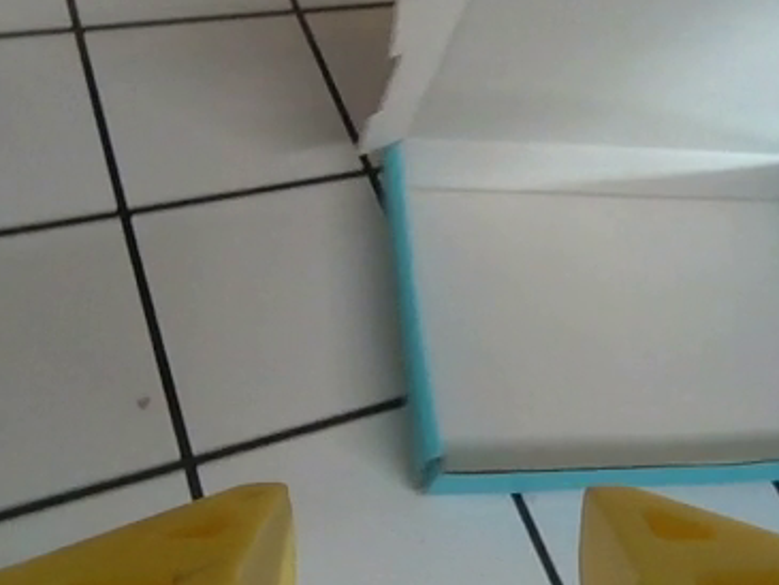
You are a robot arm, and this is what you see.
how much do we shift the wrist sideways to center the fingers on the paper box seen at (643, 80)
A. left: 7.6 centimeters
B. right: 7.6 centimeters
B. right: 7.6 centimeters
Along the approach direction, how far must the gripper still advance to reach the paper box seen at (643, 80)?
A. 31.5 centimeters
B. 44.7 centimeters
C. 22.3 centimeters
C. 22.3 centimeters
